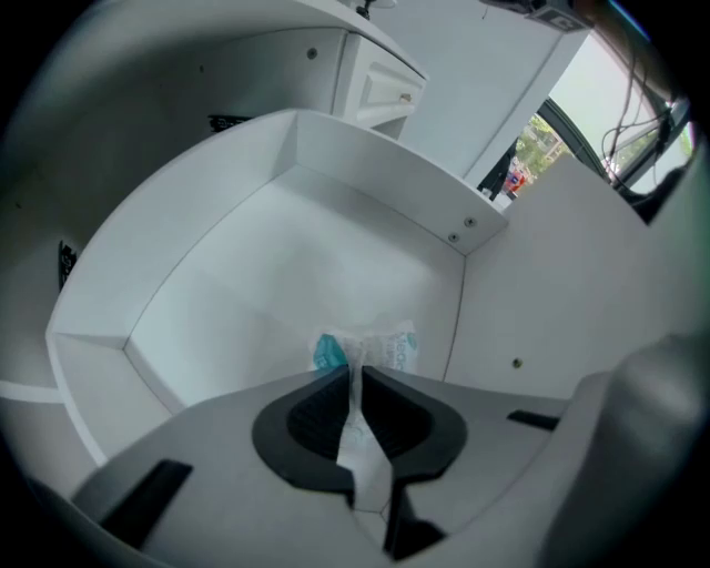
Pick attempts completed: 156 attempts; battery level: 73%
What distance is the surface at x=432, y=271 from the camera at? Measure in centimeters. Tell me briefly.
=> Looks like 18.2 centimetres.
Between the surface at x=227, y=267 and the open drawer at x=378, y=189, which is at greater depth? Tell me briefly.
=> The open drawer at x=378, y=189, it's more distant.
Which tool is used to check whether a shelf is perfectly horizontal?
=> a spirit level
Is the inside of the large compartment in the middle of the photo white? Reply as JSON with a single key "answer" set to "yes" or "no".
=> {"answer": "yes"}
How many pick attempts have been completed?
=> 156 pick attempts have been completed.
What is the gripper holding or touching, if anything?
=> a white and teal plastic packet
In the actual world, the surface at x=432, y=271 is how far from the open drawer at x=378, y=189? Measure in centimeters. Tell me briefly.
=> approx 11.7 centimetres
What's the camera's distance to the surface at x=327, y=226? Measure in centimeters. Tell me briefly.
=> I'd estimate 17.1 centimetres.
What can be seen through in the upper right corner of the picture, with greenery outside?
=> a window
